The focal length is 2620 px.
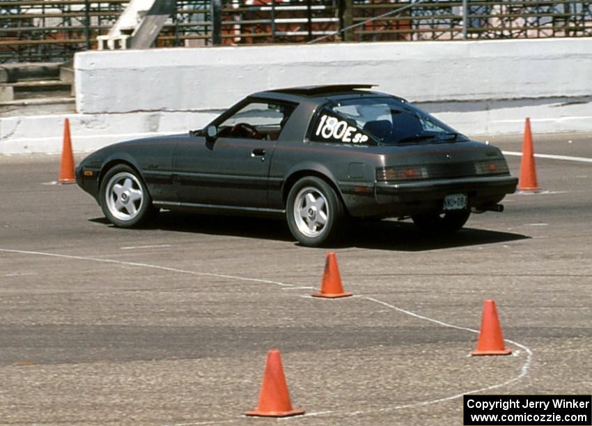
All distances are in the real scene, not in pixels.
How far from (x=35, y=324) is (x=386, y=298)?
8.77 feet

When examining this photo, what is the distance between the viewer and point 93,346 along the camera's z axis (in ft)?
51.4

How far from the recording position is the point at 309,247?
22962 millimetres

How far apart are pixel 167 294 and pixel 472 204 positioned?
16.0ft

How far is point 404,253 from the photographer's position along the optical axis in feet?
73.1

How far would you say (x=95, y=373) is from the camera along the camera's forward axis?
14308 mm

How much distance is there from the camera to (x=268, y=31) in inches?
1988

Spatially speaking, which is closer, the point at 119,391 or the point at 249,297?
the point at 119,391

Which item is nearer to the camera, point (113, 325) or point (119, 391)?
point (119, 391)

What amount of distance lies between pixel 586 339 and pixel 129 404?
3508 mm

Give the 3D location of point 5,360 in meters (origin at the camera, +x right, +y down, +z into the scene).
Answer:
(-1.66, 0.84, 14.97)

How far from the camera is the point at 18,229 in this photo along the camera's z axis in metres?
25.9

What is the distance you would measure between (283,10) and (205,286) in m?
31.5

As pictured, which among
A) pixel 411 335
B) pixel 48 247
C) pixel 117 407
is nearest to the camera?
pixel 117 407

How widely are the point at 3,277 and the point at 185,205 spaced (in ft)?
14.8

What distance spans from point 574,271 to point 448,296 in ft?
6.88

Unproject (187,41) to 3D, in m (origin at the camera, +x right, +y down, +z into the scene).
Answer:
(-2.04, -3.21, 49.08)

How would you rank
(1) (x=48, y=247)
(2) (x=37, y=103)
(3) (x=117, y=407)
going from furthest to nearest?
(2) (x=37, y=103) > (1) (x=48, y=247) > (3) (x=117, y=407)

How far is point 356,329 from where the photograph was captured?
16.4 m

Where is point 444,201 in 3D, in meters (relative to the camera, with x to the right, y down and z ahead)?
(1.27, -0.10, 22.45)

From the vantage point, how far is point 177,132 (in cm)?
4114

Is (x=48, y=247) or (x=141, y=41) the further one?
(x=141, y=41)

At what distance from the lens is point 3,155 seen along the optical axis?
39957 mm
